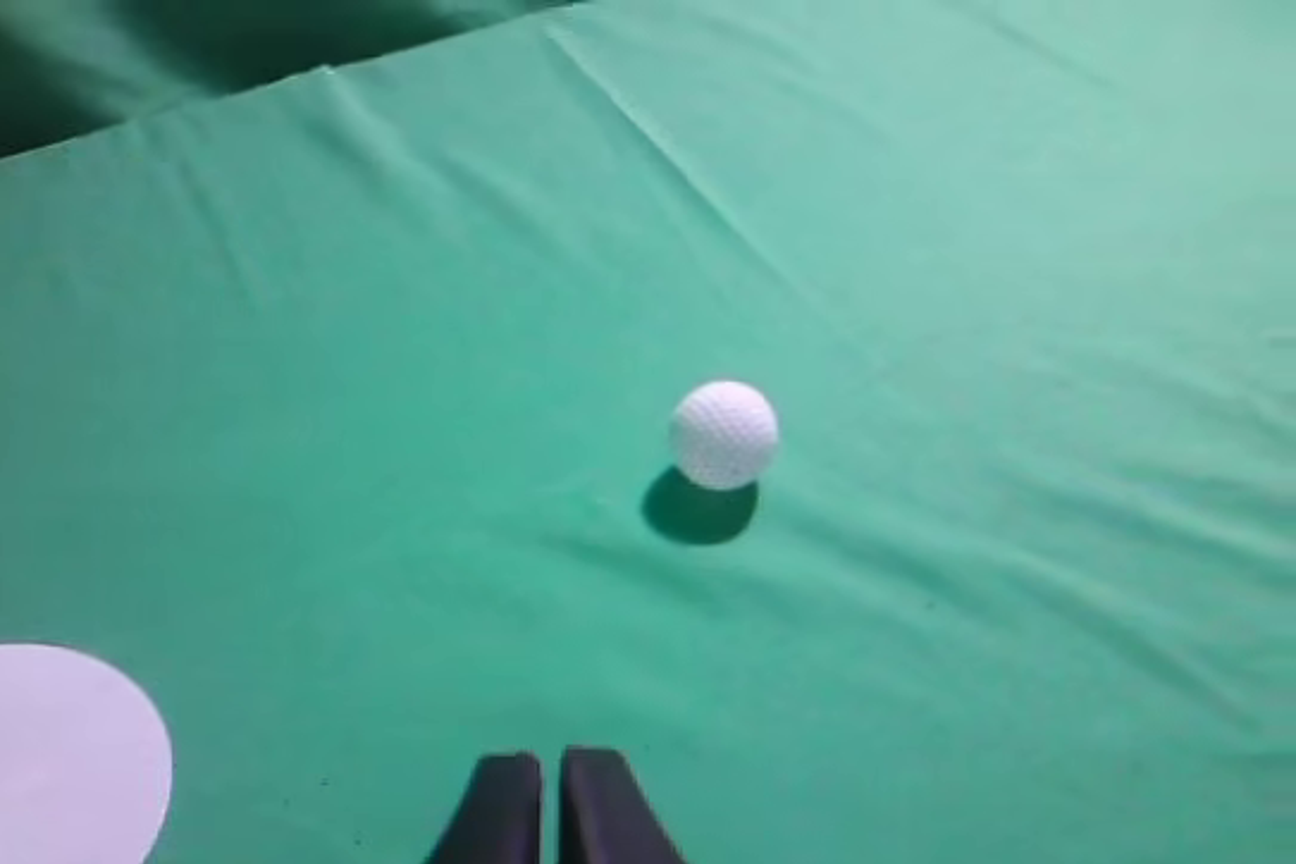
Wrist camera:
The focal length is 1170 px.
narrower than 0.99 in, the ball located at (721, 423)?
No
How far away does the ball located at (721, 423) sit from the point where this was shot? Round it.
Maybe 42 cm.
